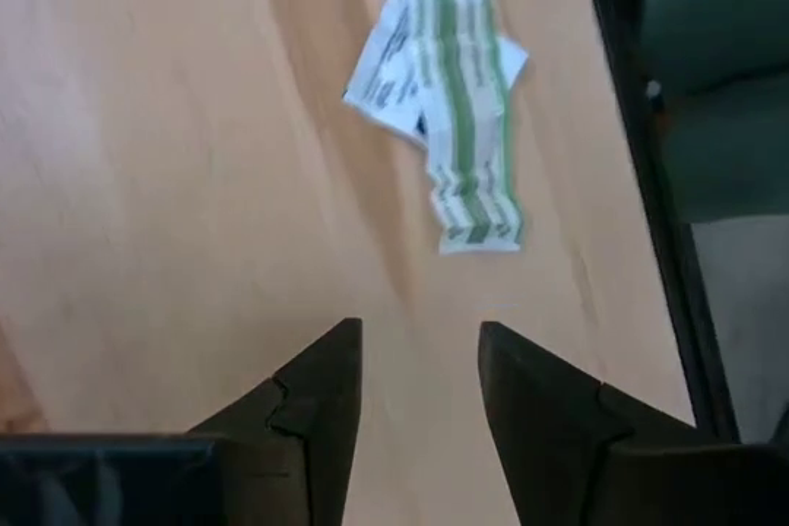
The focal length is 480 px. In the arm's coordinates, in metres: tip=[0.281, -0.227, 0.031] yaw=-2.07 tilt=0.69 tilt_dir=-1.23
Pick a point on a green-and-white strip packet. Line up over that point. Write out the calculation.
Green-and-white strip packet: pixel (455, 38)
Where the gripper would land: (373, 348)
Gap right in the picture ≈ 0.023 m
Gap up in the picture ≈ 0.096 m
Picture right, in the arm's axes = (cos(yaw), sin(yaw)) = (cos(-2.07), sin(-2.07)) = (-0.479, -0.878)
Picture up, in the arm's axes = (-sin(yaw), cos(yaw)) = (0.878, -0.479)
Move = gap right × picture right + gap up × picture up = 0.023 × (-0.479, -0.878) + 0.096 × (0.878, -0.479) = (0.073, -0.066) m
Goal = tip + move = (0.281, -0.227) + (0.073, -0.066) = (0.354, -0.293) m
Distance to move = √(0.073² + (-0.066)²) = 0.098 m
Already lined up (within 0.02 m)? 0.098 ≥ 0.02, so no
